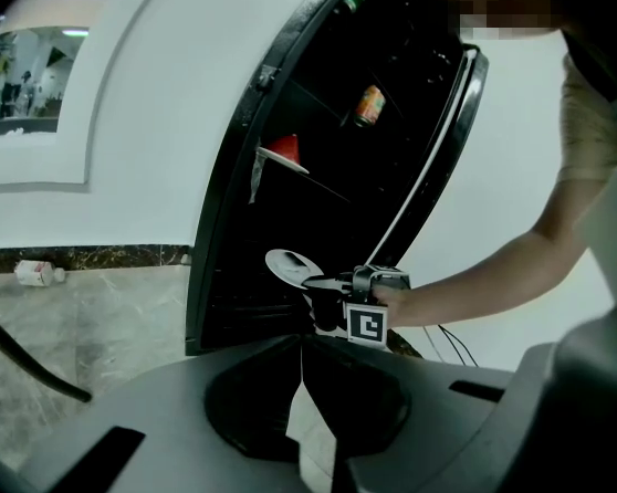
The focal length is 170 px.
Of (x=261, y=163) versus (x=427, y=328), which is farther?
(x=427, y=328)

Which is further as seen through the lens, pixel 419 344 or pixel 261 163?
pixel 419 344

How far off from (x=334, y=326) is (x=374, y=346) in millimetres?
65

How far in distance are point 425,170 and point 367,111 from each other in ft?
0.661

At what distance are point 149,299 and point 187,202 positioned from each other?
1.002 feet

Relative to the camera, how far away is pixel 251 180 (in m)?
0.215

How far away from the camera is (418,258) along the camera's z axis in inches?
24.82

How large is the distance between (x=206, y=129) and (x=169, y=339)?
54.4cm

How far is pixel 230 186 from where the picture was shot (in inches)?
6.57

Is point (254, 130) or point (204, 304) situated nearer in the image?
point (254, 130)

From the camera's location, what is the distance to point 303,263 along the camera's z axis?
1.341ft

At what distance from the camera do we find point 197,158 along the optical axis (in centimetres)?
37.2

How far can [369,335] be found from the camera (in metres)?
0.186

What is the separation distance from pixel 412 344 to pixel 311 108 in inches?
37.17

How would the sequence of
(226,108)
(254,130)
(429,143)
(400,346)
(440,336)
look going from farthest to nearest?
1. (400,346)
2. (440,336)
3. (226,108)
4. (429,143)
5. (254,130)

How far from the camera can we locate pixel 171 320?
34.4cm

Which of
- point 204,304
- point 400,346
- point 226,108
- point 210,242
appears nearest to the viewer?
point 210,242

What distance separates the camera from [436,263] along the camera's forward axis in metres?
0.589

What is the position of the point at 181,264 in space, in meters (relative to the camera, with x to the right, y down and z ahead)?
(-0.464, 0.063, 0.518)

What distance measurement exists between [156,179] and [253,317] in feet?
1.517

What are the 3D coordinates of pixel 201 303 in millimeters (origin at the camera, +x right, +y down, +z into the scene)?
(-170, 90, 228)

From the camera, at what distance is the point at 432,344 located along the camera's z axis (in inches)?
21.94

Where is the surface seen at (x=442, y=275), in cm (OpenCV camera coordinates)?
(54.5, 11.1, 57.3)
